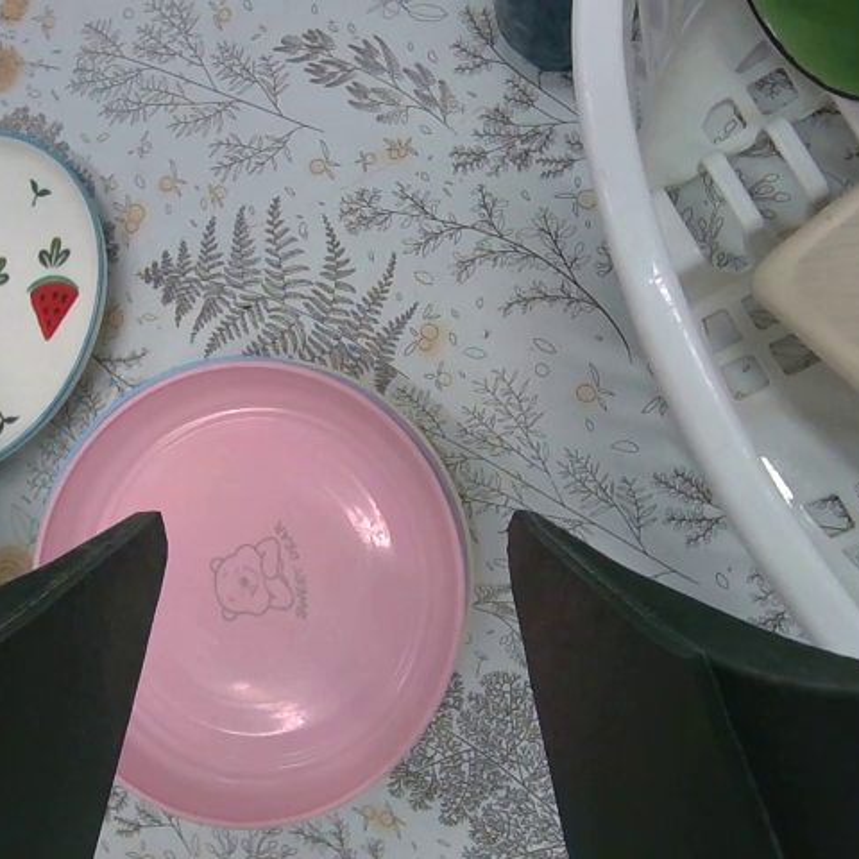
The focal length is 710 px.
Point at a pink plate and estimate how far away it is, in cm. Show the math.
Pixel: (310, 625)
Edge pixels: (188, 371), (347, 799)
Size in pixels = √((347 - 188)² + (799 - 371)²) = 457 px
Physical size ≈ 19.6 cm
Distance = focal length × physical size / size in pixels = 710 × 19.6 / 457 = 30.5 cm
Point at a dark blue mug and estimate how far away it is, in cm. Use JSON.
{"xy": [532, 25], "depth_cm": 28.9}
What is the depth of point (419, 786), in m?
0.332
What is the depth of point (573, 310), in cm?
32.2
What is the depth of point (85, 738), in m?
0.104
